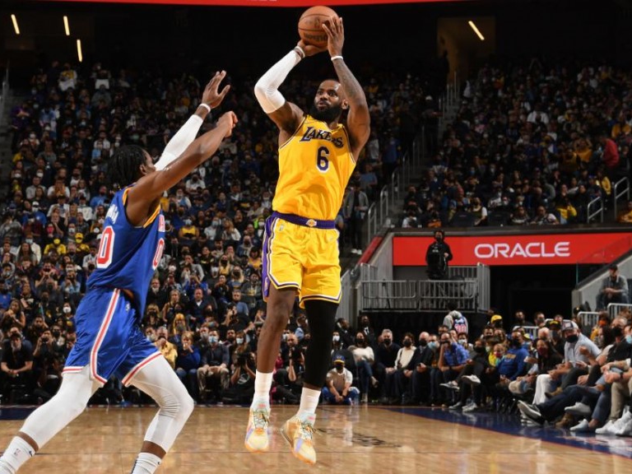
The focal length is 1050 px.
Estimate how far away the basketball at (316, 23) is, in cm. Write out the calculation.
Endpoints: (321, 5), (309, 46)
True size ≈ 28.2 cm
Size in pixels = √((321 - 309)² + (46 - 5)²) = 43 px
Depth = focal length · true size / size in pixels = 1050 · 28.2 / 43 = 688.6 cm
